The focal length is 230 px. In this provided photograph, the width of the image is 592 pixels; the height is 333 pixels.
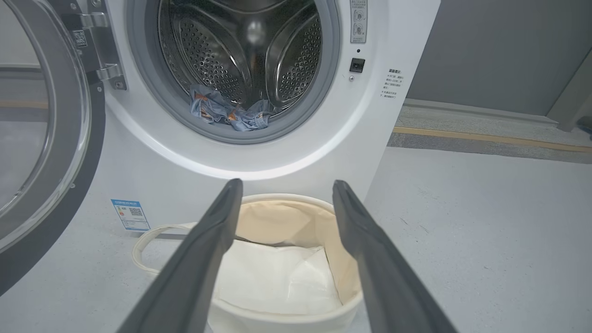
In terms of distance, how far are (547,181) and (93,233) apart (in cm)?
189.8

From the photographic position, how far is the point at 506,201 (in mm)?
938

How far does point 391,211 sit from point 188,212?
67.1cm

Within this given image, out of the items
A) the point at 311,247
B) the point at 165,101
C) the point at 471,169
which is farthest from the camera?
the point at 471,169

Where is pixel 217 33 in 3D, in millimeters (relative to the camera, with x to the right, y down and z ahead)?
(-244, -395, 695)

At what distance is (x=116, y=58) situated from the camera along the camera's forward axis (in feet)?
1.206

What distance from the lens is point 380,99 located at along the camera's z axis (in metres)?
0.412

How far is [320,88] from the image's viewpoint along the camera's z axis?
41.0cm

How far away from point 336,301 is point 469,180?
941 millimetres

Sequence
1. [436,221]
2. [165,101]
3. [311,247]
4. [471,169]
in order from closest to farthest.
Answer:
[165,101]
[311,247]
[436,221]
[471,169]

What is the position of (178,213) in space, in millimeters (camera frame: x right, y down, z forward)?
(-298, 132, 571)

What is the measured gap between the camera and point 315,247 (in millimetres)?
577

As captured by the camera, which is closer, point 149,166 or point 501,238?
point 149,166

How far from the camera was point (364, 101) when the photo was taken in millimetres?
423

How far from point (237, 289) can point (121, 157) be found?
36.0 cm

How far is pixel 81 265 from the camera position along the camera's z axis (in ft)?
1.806

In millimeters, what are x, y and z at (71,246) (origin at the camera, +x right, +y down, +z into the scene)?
(-615, 233, 590)

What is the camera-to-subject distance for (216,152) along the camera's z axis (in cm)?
49.0

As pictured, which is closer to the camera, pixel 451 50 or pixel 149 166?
pixel 149 166

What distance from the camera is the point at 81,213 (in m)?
0.677

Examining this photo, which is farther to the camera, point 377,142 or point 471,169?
point 471,169

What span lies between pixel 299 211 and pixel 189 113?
318mm

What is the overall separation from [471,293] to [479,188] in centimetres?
56.8
